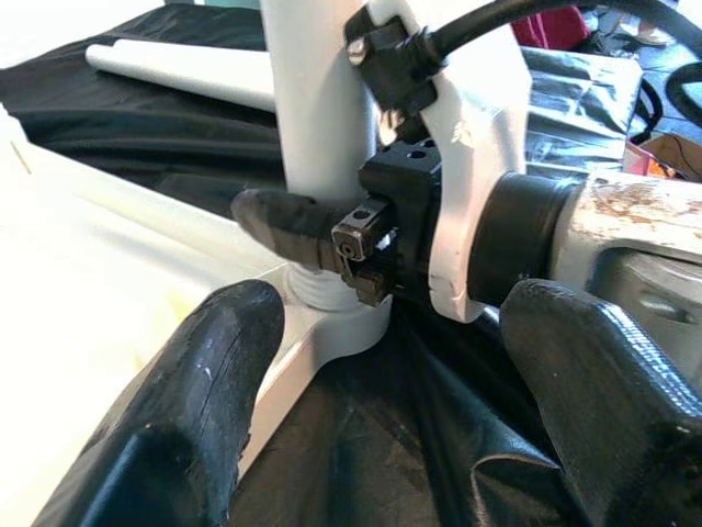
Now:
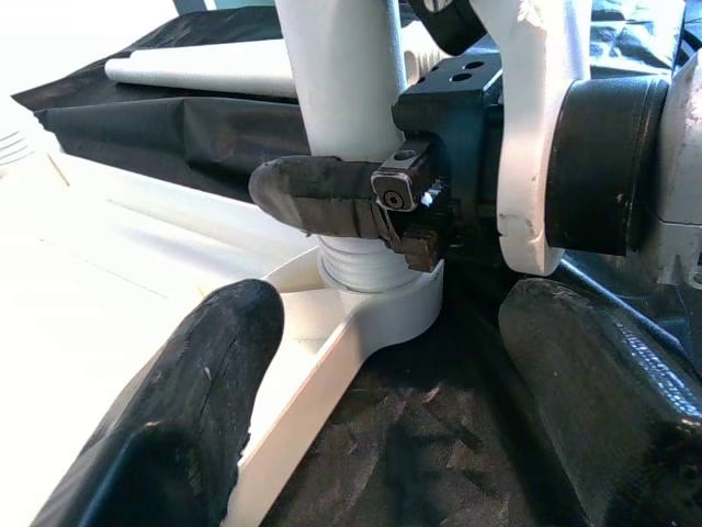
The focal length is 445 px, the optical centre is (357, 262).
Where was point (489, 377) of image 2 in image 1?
[427, 392]
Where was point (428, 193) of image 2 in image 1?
[382, 241]
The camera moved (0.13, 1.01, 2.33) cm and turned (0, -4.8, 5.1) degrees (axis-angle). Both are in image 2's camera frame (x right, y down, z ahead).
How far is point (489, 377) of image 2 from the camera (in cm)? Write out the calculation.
Same point in image 1: (427, 392)
Lens distortion: small
With the camera's turn undone = (427, 392) rotated by (0, 4.8, -5.1) degrees = (477, 386)
Parallax in x = 477 - 489 = -12 px
Pixels from centre = 477 - 357 = 120 px
Depth = (focal length * move right - pixels from centre * move ahead) / parallax = (445 * 0.13 - 120 * 2.33) / (-12) = (57.85 - 279.6) / (-12) = -221.75 / (-12) = 18.5 cm
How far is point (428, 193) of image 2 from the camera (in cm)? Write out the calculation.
Same point in image 1: (382, 241)
Lens distortion: small
With the camera's turn undone = (382, 241) rotated by (0, 4.8, -5.1) degrees = (418, 237)
Parallax in y = 237 - 193 = 44 px
Pixels from centre = 237 - 262 = -25 px
Depth = (focal length * move down - pixels from centre * move ahead) / parallax = (445 * 1.01 - (-25) * 2.33) / 44 = (449.45 - (-58.25)) / 44 = 507.7 / 44 = 11.5 cm
